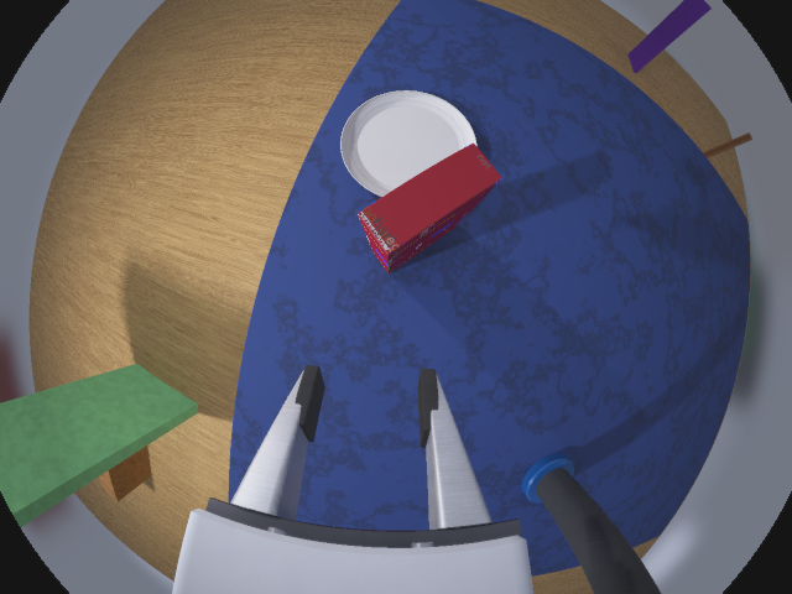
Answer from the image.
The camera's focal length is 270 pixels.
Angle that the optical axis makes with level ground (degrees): 89 degrees
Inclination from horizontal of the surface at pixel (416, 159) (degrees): 0 degrees
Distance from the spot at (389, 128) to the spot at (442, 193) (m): 0.22 m
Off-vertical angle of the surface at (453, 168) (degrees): 90 degrees
